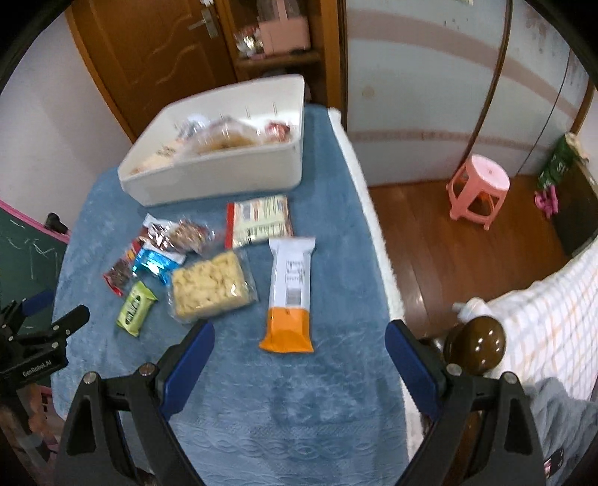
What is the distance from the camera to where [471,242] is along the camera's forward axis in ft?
3.096

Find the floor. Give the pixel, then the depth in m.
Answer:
(448, 254), 0.935 m

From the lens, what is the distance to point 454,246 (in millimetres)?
947

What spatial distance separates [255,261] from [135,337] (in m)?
0.202

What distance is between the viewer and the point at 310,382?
201 mm

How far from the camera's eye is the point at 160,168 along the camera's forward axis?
25.3 cm

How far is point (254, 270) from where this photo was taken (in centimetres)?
26.1

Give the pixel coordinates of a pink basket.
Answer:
(283, 33)

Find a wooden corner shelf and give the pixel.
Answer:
(276, 60)

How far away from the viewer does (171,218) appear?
31.6cm

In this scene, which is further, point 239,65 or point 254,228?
point 239,65

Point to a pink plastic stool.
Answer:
(480, 190)

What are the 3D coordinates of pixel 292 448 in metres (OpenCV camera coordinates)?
(-0.007, 0.192, 0.171)

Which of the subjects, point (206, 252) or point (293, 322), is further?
point (206, 252)

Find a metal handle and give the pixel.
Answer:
(206, 21)

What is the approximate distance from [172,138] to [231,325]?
43.6cm

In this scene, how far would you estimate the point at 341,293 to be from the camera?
0.238 meters

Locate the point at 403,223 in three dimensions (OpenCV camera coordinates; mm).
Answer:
(507, -167, 1034)

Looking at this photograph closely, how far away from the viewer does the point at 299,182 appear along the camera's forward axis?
0.312m

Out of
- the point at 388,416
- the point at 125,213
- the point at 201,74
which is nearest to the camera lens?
the point at 388,416

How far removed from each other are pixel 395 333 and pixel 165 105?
159.8 cm

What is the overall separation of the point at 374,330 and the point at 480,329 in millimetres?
245
